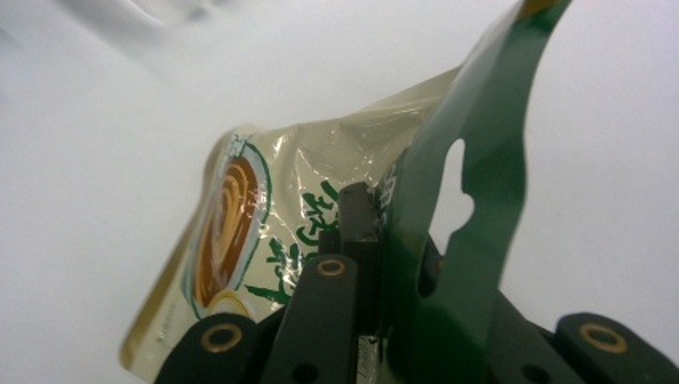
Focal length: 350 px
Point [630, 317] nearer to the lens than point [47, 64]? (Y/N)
Y
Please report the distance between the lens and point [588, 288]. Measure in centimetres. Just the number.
15.2
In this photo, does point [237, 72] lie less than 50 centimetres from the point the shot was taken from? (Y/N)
Y
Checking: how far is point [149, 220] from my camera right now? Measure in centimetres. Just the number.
18.0
